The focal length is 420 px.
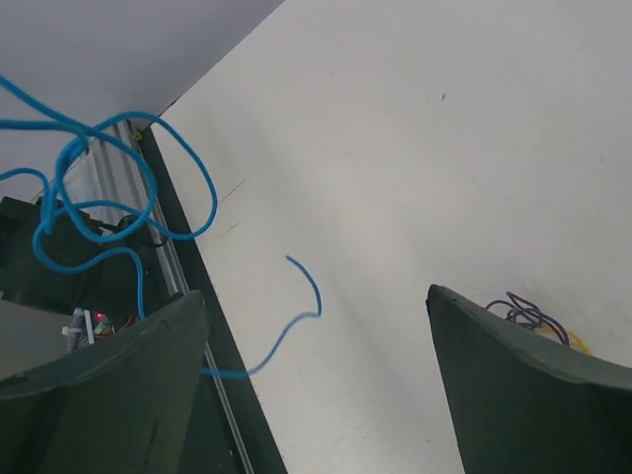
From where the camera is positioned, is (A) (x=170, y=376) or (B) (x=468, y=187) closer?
(A) (x=170, y=376)

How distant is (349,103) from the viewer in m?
0.410

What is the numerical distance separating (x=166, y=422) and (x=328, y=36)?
45.2 centimetres

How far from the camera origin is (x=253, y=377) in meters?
0.338

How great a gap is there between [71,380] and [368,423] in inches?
9.60

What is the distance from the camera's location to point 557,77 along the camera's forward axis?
1.036 feet

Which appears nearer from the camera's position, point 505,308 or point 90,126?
point 505,308

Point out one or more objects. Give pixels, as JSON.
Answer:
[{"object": "blue cable", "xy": [140, 190]}]

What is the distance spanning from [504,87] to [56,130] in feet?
1.925

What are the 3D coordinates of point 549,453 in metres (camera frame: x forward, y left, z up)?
(0.071, -0.041, -0.038)

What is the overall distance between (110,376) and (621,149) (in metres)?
0.323

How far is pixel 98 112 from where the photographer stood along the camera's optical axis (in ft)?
2.001

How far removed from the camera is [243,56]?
0.533 metres

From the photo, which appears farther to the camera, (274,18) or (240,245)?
(274,18)

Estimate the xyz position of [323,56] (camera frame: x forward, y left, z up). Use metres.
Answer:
(0.457, -0.008, 0.196)

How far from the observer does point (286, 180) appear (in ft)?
1.343

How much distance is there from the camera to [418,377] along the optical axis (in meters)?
0.277

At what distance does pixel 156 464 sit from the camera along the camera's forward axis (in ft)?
0.332
